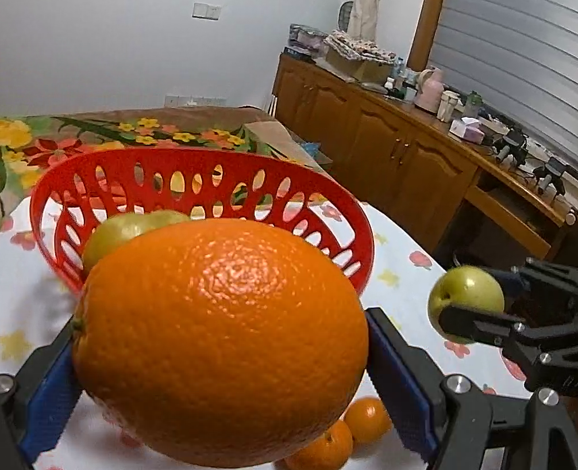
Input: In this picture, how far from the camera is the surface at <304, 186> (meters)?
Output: It's roughly 0.329 meters from the lens.
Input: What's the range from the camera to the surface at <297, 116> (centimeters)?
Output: Depth: 213.8 centimeters.
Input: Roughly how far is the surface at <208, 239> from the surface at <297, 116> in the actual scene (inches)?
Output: Straight line: 85.9 inches.
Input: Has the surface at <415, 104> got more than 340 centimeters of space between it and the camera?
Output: Nope
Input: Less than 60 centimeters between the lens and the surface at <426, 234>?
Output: Nope
